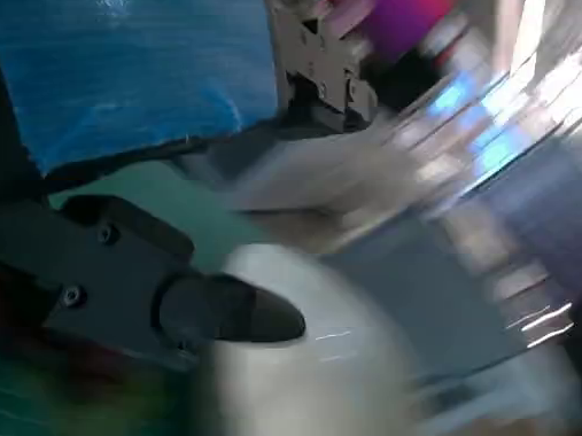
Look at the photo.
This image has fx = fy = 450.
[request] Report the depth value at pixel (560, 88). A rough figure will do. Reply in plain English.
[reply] In camera coordinates, pixel (560, 88) has a depth of 291 cm.
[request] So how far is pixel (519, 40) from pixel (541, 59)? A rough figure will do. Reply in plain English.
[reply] Taking depth into account, pixel (519, 40) and pixel (541, 59) are 19 cm apart.
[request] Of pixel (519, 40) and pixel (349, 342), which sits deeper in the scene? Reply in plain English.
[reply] Ranking pixel (519, 40) and pixel (349, 342) by depth, the farther comes out as pixel (519, 40).
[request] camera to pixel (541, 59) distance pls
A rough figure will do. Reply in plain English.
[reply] The camera sees pixel (541, 59) at a depth of 298 cm.
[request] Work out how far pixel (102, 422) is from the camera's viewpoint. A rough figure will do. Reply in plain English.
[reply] By my estimate, pixel (102, 422) is 23 cm from the camera.
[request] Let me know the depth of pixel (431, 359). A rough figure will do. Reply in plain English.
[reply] Looking through the camera, pixel (431, 359) is about 120 cm away.
